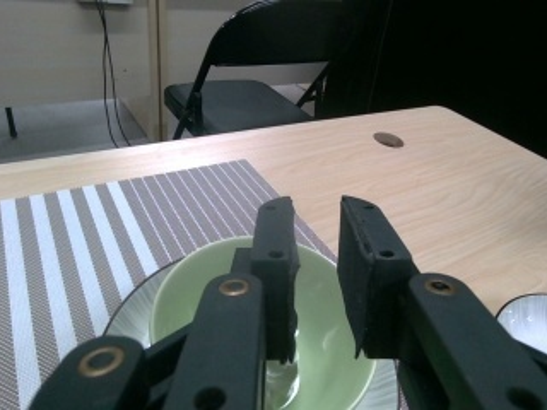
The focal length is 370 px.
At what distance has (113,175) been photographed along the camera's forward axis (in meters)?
0.399

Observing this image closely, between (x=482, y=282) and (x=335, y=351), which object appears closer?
(x=335, y=351)

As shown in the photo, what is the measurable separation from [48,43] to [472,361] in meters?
1.517

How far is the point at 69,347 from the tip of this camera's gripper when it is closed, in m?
0.216

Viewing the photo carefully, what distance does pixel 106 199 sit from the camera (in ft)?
1.206

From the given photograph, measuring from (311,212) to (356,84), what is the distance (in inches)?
54.79

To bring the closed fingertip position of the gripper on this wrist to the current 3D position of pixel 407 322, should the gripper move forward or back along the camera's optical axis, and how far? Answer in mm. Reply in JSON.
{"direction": "back", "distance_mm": 41}

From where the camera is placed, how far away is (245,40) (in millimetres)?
838

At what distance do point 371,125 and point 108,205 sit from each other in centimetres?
43.1

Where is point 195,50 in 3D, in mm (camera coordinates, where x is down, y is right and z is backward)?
(-633, -318, -1516)

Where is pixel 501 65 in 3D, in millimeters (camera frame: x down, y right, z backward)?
(-455, 745, -1185)

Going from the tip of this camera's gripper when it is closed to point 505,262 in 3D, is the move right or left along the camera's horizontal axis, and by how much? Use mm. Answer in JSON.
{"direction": "right", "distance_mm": 232}

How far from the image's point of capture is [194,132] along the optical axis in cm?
103.2

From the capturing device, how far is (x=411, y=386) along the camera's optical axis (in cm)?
6.8

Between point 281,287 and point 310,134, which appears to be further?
point 310,134

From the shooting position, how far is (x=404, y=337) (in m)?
0.074

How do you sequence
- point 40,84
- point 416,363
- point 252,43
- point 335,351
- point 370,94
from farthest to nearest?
point 370,94, point 40,84, point 252,43, point 335,351, point 416,363

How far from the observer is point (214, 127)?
1002 mm

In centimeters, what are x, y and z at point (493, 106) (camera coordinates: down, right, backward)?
(-33.6, 75.0, -124.1)

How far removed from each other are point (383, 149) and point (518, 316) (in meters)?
0.315

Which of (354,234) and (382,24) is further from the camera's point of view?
(382,24)

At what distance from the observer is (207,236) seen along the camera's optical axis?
0.347m

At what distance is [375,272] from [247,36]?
0.856 m

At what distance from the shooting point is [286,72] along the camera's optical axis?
1.846 meters

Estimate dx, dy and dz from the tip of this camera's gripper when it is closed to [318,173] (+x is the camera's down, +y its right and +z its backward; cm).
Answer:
(-4.7, 4.5, -35.3)

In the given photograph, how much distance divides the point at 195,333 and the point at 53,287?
0.906 ft

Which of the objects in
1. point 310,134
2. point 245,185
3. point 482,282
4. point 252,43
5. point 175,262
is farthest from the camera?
point 252,43
